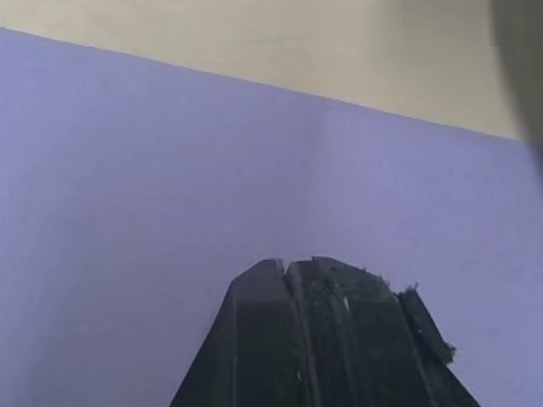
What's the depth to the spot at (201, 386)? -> Approx. 2.6 inches.
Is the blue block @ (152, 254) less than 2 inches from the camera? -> Can't see any blue block.
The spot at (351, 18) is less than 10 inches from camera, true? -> Yes.
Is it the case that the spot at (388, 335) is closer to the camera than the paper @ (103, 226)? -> Yes.
